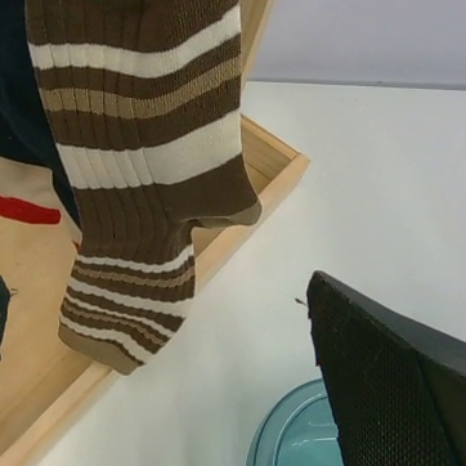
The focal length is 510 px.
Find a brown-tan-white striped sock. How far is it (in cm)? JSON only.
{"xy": [133, 13], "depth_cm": 16.0}
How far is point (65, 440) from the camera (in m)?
0.410
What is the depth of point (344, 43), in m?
0.689
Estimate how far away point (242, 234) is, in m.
0.497
